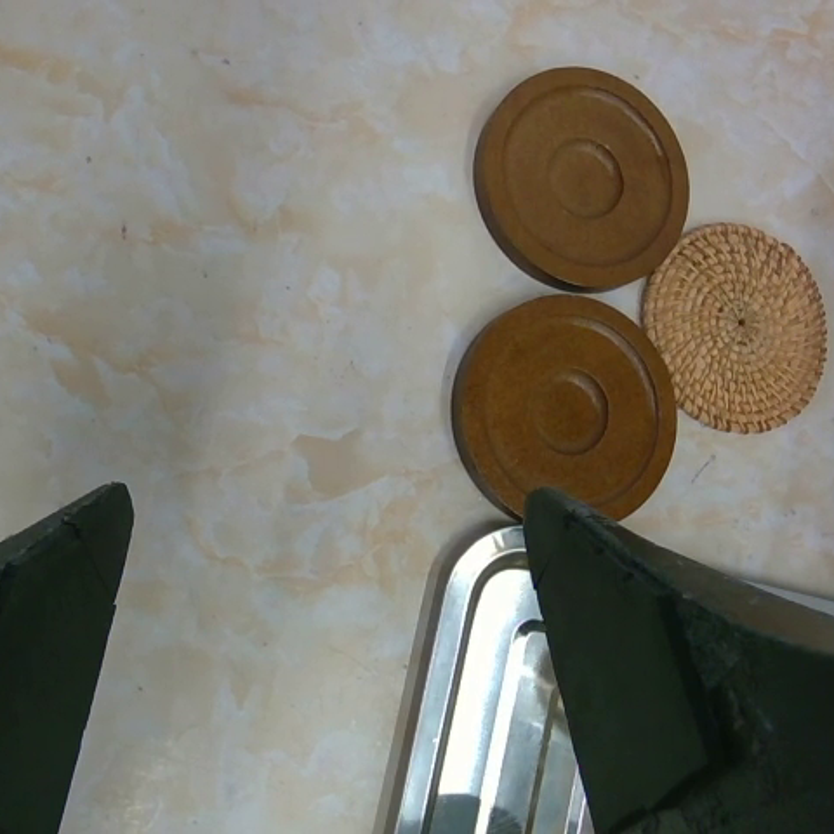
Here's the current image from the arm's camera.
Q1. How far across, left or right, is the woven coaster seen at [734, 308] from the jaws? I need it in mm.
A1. 204 mm to the right

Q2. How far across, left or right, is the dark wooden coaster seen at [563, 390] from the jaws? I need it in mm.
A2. 109 mm to the right

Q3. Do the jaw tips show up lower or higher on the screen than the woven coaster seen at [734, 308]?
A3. lower

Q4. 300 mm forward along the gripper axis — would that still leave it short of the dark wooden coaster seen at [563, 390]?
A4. nope

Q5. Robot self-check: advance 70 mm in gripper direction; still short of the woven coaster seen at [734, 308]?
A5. yep

